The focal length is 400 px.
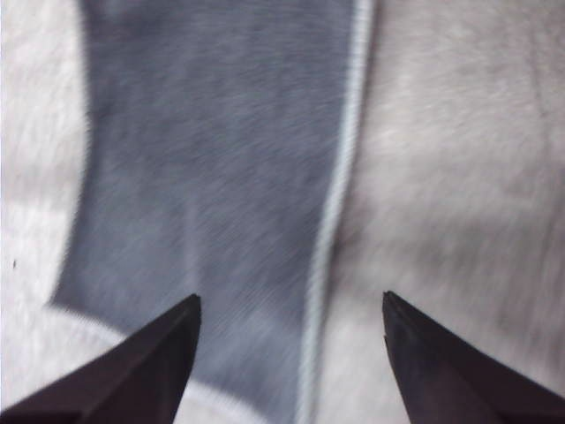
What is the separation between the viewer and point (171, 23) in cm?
25.6

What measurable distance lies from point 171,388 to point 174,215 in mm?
145

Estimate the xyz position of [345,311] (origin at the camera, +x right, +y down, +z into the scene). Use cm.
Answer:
(2.2, 4.0, 15.7)

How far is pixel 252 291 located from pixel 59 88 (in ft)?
0.971

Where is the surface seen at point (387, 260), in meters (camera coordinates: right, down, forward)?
(0.036, 0.018, 0.149)

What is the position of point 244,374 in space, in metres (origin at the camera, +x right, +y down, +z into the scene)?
(-0.021, 0.076, 0.187)

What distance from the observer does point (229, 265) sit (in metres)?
0.201

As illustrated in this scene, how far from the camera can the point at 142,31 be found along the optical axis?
0.277 metres

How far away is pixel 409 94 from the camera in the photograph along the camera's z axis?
0.495 ft

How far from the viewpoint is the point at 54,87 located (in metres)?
0.369

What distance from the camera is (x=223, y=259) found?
0.204 metres

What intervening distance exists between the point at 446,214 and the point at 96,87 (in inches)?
11.28

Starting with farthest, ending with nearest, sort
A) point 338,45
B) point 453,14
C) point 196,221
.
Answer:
point 196,221 → point 338,45 → point 453,14

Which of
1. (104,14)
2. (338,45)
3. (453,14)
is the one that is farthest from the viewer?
(104,14)

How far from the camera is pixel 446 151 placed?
140 millimetres

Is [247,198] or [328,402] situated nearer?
[328,402]

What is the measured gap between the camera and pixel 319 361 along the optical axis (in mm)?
163

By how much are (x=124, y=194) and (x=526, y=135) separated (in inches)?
9.24

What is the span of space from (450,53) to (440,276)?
7.9 cm

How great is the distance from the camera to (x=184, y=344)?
0.350ft

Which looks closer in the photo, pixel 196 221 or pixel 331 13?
pixel 331 13

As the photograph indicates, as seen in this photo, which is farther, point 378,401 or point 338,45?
point 338,45

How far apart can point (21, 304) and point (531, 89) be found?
1.391ft
